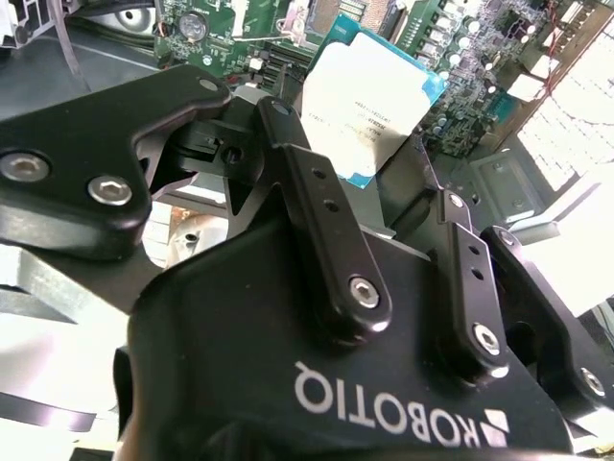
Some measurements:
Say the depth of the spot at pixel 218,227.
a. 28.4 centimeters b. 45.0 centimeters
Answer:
b. 45.0 centimeters
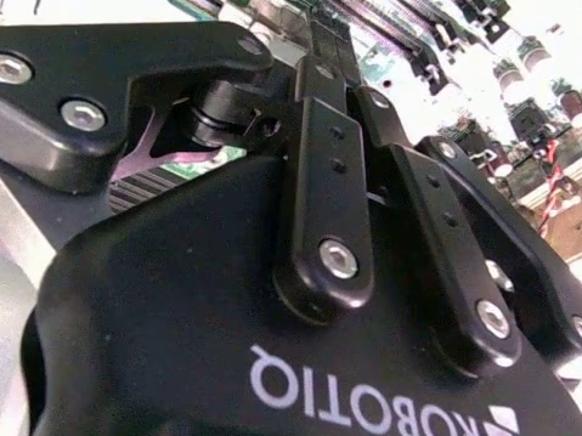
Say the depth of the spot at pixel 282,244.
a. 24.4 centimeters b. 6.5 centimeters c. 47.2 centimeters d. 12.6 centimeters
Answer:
b. 6.5 centimeters
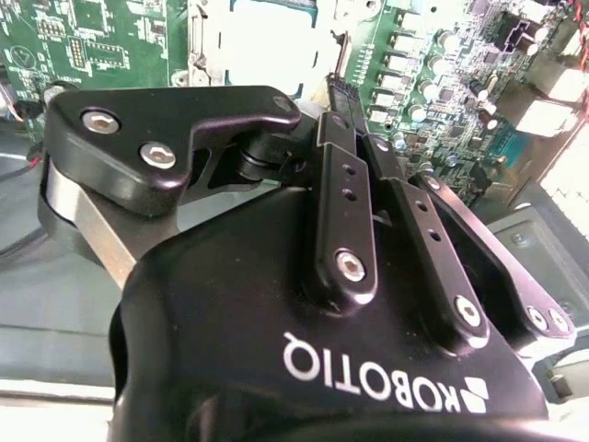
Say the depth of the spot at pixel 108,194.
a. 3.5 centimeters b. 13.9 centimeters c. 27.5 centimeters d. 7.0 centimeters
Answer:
d. 7.0 centimeters
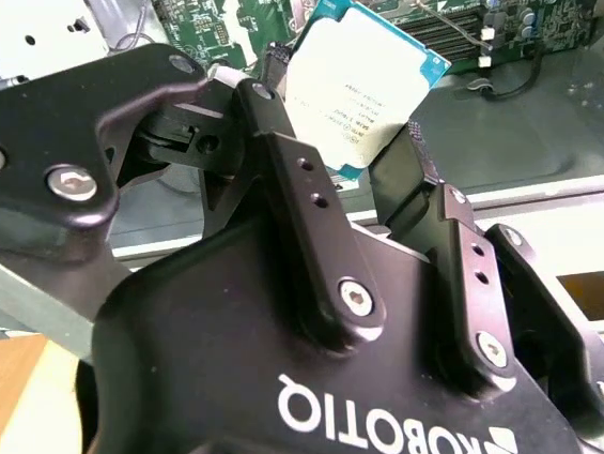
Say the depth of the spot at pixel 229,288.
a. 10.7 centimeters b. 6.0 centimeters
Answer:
b. 6.0 centimeters
